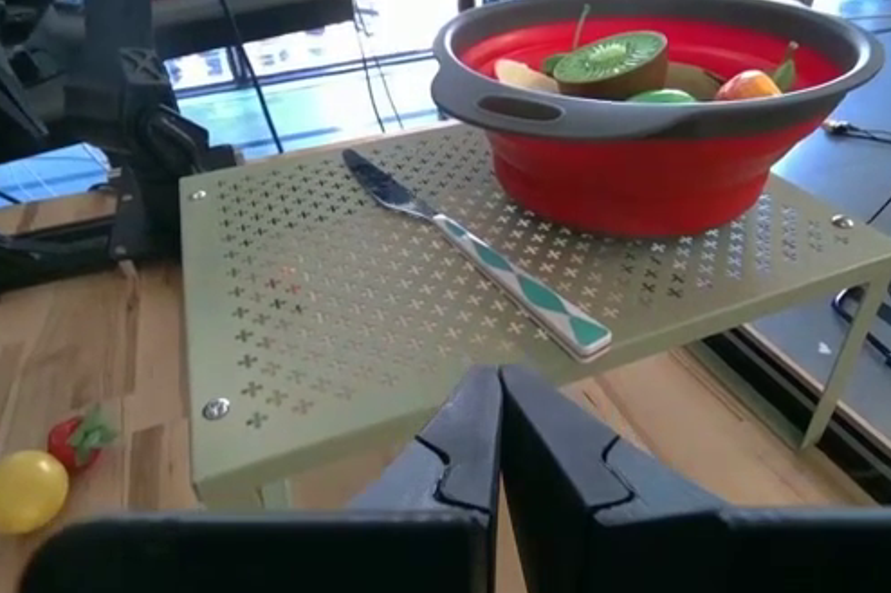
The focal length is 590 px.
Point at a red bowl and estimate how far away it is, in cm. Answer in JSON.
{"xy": [624, 168], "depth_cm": 23.2}
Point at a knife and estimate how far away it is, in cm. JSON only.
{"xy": [572, 327], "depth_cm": 22.7}
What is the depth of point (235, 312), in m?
0.250
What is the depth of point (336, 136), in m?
2.839
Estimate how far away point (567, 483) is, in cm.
6.4
